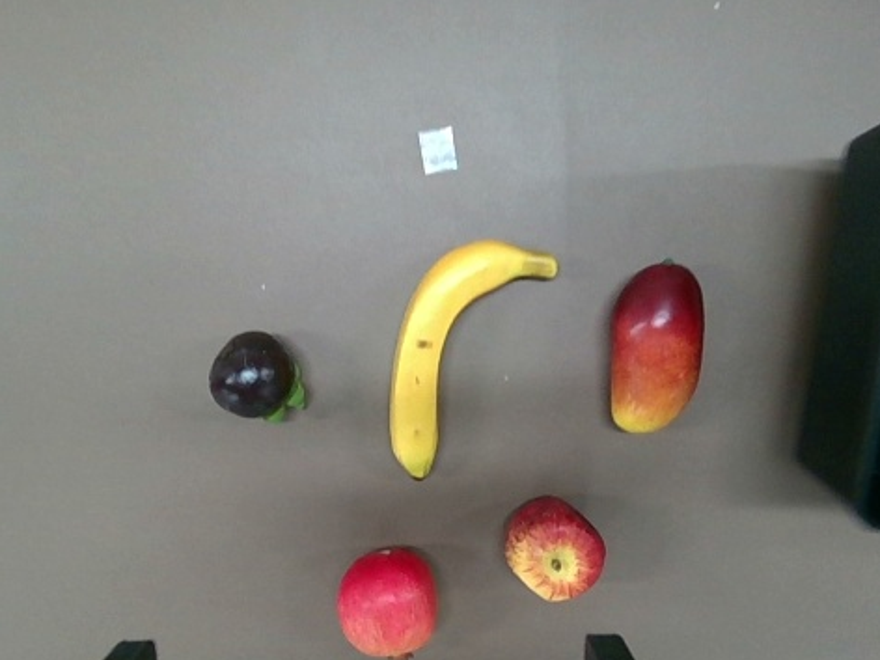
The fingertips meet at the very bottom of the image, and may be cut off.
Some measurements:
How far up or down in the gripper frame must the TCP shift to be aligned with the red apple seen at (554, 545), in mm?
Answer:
For the arm to point straight at the red apple seen at (554, 545), its up/down shift in the gripper's frame is 83 millimetres down.
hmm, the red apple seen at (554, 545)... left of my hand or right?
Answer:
Right, that's it.
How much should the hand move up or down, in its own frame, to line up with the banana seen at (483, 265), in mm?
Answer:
In the tool frame, the vertical correction needed to align with the banana seen at (483, 265) is 112 millimetres up.
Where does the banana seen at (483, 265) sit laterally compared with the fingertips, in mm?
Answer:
Roughly 53 millimetres to the right for the banana seen at (483, 265).
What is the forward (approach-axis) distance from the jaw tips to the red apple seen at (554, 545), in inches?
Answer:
Around 13.3 inches forward.
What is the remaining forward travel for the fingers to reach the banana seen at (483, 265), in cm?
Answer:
Something like 35.0 centimetres.
